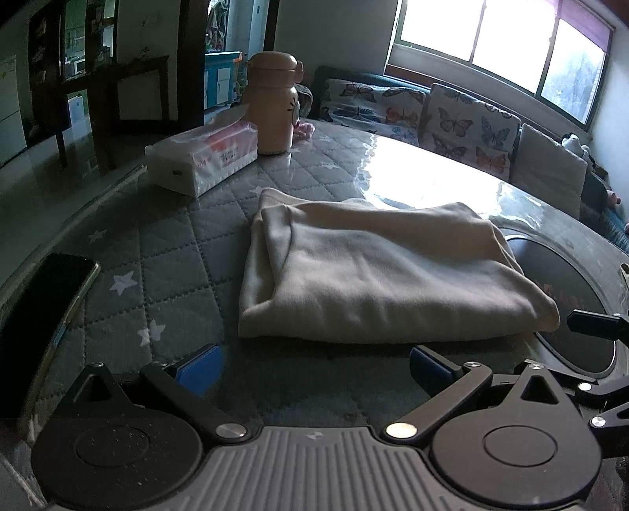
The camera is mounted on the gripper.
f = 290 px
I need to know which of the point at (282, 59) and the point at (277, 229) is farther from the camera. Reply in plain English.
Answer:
I think the point at (282, 59).
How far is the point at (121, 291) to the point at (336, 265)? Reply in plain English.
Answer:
17.1 cm or so.
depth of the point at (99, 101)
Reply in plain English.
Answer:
It's about 193.5 cm away.
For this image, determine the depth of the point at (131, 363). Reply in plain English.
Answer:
About 15.7 cm.
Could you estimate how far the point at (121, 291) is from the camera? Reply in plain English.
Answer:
Its depth is about 19.5 cm.
